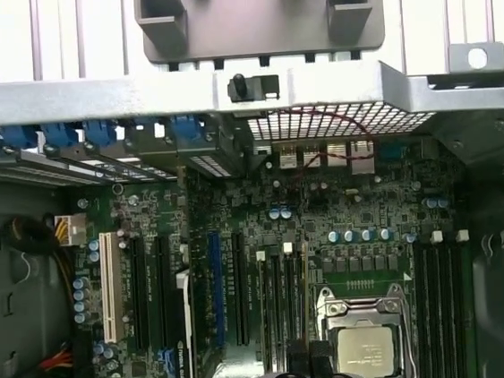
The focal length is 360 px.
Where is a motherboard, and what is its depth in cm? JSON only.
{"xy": [203, 275], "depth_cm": 24.0}
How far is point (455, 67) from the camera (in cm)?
15.2
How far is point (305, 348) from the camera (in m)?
0.149
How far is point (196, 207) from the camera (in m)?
0.231
